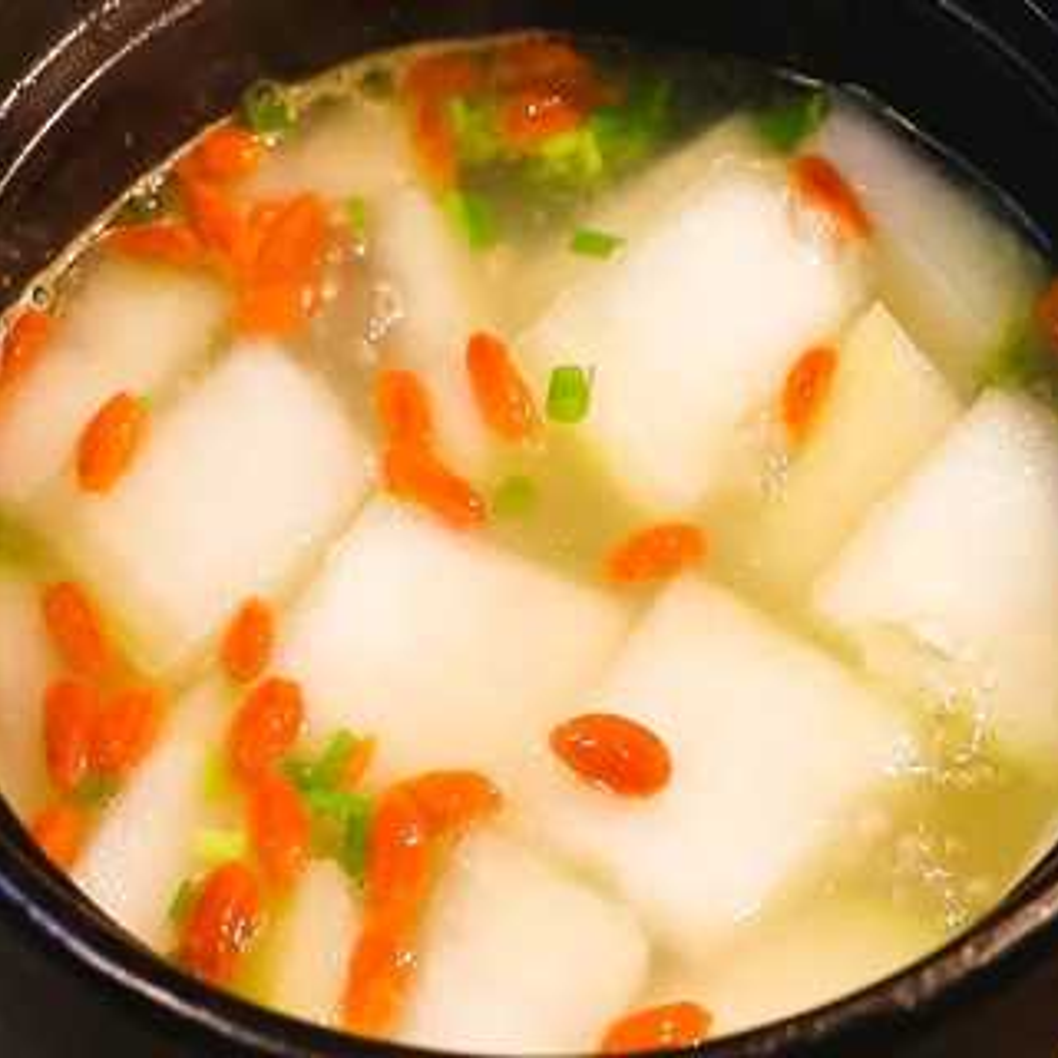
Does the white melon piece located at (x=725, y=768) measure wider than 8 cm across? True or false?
false
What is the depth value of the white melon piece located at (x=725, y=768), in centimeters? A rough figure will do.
approximately 47 cm
